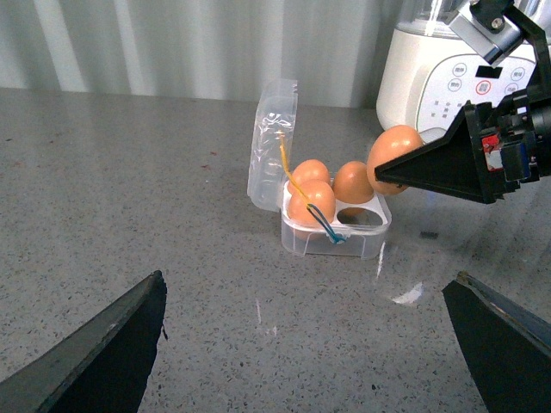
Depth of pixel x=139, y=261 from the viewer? 0.302 meters
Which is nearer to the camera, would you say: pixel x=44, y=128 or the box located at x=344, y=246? The box located at x=344, y=246
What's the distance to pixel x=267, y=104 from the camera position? 0.263 meters
